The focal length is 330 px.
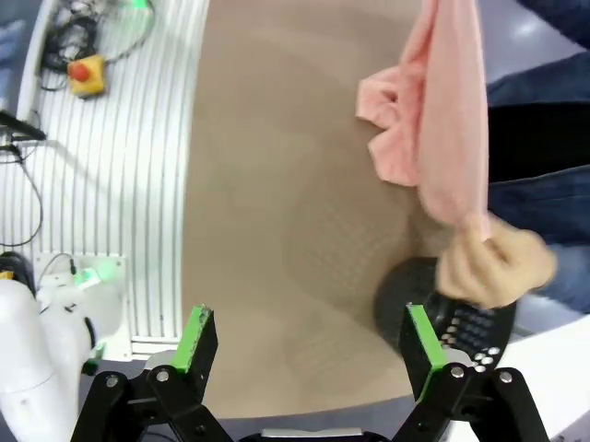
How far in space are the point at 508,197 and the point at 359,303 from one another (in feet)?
1.21

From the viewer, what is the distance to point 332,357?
0.64 metres

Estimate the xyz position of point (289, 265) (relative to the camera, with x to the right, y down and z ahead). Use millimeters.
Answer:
(-11, 70, 602)

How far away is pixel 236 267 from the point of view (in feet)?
1.90

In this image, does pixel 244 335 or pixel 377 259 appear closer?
pixel 244 335

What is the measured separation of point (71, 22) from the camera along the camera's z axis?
573mm

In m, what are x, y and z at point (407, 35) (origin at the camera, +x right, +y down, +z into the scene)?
(0.250, -0.432, 0.633)

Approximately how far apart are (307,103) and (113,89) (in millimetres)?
446

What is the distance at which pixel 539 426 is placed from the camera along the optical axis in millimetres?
64

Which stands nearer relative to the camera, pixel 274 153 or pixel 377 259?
pixel 274 153

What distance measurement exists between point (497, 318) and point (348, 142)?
452 mm

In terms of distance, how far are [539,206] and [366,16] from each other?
527mm

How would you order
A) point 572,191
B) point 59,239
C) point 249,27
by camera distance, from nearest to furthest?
point 572,191 < point 249,27 < point 59,239

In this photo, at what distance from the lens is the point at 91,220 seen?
25.18 inches

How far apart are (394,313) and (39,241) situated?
0.77 metres

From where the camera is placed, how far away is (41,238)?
60.5cm

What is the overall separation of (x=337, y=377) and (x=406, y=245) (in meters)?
0.31

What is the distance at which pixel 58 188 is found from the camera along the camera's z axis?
61.8 cm

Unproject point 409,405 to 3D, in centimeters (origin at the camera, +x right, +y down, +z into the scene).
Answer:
(70.1, 109.7, 176.1)

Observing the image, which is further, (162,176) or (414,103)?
(162,176)

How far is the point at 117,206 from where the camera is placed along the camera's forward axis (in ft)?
2.14

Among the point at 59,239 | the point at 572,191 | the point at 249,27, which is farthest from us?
the point at 59,239

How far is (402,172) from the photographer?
63.6 centimetres
